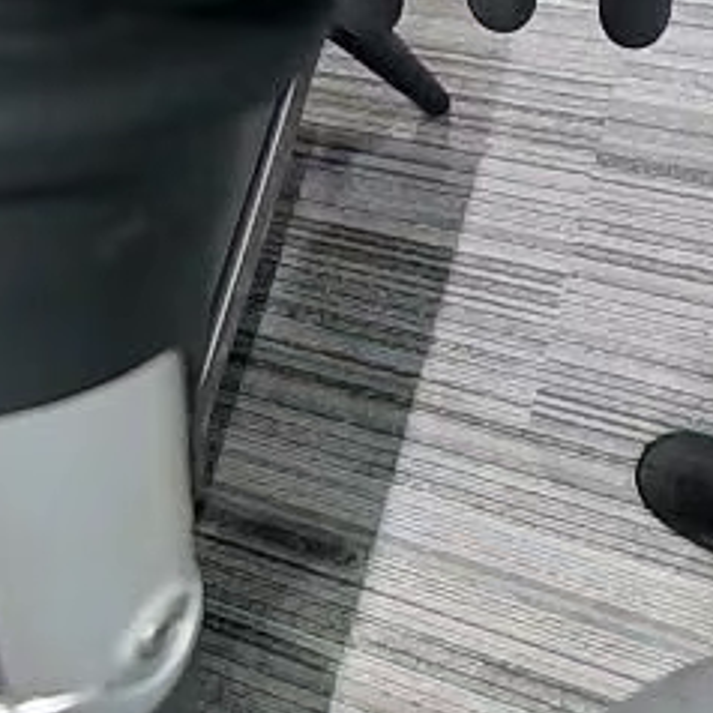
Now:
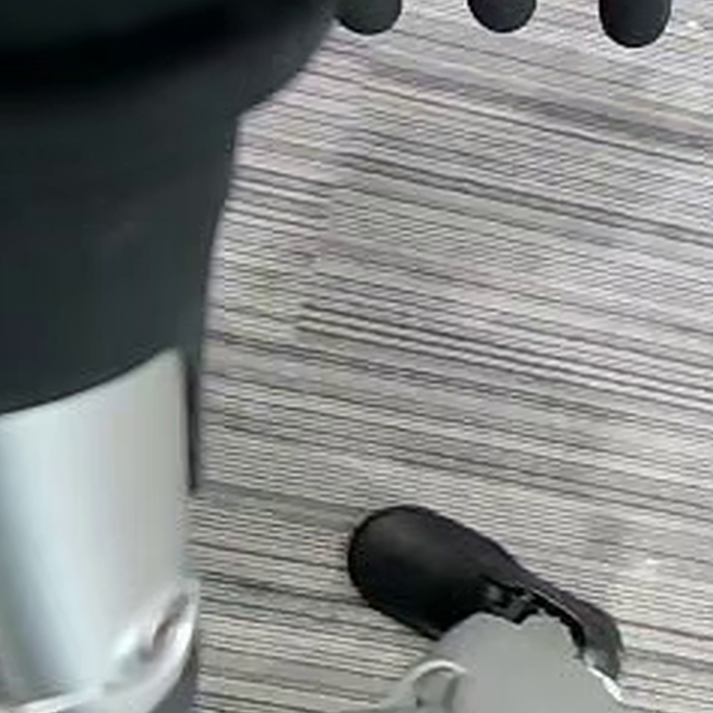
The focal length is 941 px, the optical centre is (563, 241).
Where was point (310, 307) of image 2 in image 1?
[546, 400]
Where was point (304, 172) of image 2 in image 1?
[541, 270]
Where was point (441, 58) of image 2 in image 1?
[670, 152]
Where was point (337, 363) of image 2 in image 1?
[570, 457]
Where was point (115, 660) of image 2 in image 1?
on the gripper
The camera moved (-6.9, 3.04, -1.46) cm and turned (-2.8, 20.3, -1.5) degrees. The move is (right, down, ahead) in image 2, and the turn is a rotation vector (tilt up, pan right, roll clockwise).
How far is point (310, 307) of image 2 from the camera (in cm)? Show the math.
In image 1: (546, 400)
Lens distortion: small
Without the rotation = (546, 400) rotated by (2.8, -20.3, 1.5) degrees = (193, 357)
Shift in x = 193 - 310 = -117 px
Pixels from centre = 193 - 563 = -370 px
Depth = (focal length × move right - pixels from centre × move ahead) / shift = (941 × (-6.9) - (-370) × (-1.46)) / (-117) = (-6492.9 - 540.2) / (-117) = -7033.1 / (-117) = 60.1 cm
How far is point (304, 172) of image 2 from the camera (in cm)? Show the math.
In image 1: (541, 270)
Lens distortion: small
Without the rotation = (541, 270) rotated by (2.8, -20.3, 1.5) degrees = (190, 219)
Shift in x = 190 - 304 = -114 px
Pixels from centre = 190 - 563 = -373 px
Depth = (focal length × move right - pixels from centre × move ahead) / shift = (941 × (-6.9) - (-373) × (-1.46)) / (-114) = (-6492.9 - 544.58) / (-114) = -7037.48 / (-114) = 61.7 cm
